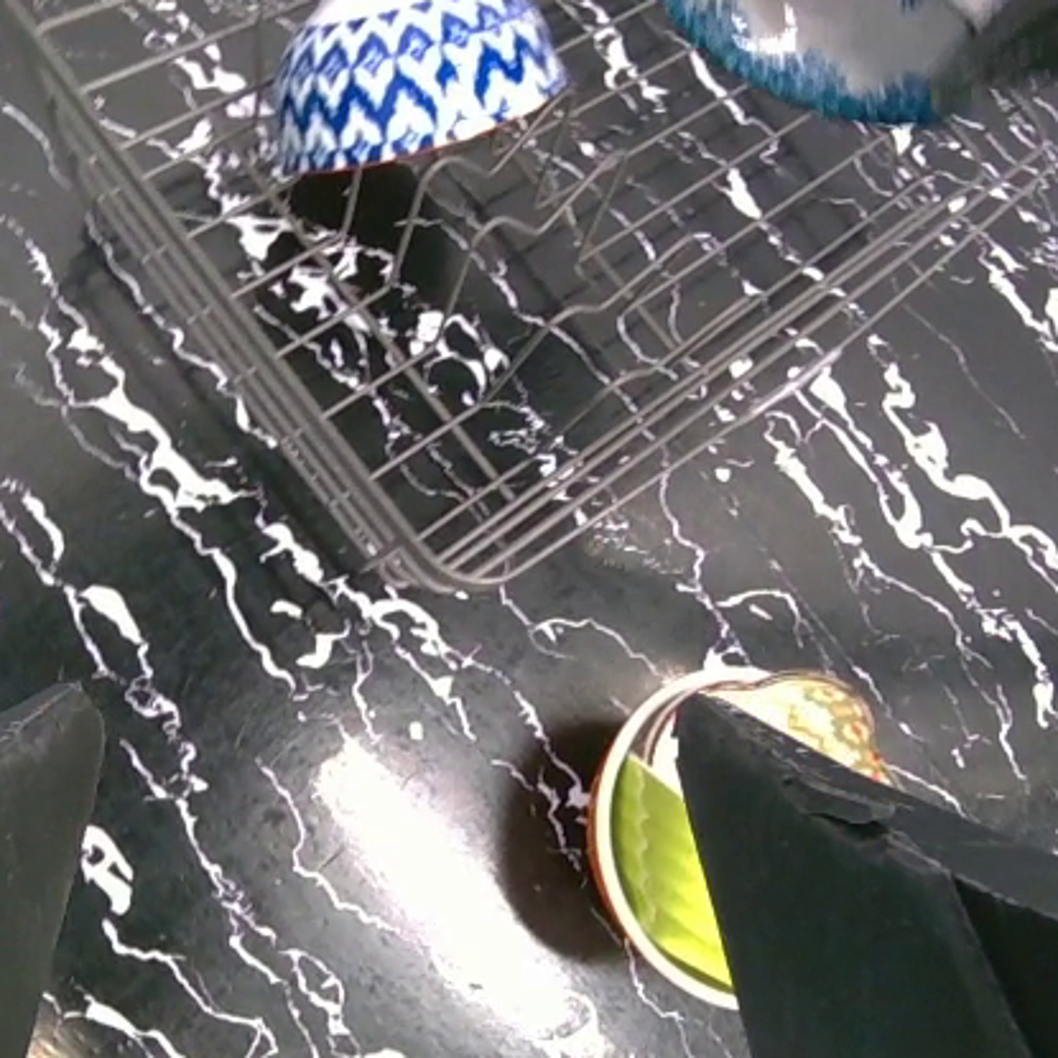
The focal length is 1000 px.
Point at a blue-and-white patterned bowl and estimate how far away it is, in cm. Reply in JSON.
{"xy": [414, 57], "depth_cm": 33.2}
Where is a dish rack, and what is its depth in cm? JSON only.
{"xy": [483, 337], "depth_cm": 43.6}
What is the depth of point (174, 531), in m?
0.378
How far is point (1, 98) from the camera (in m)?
0.406
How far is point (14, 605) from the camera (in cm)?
35.6
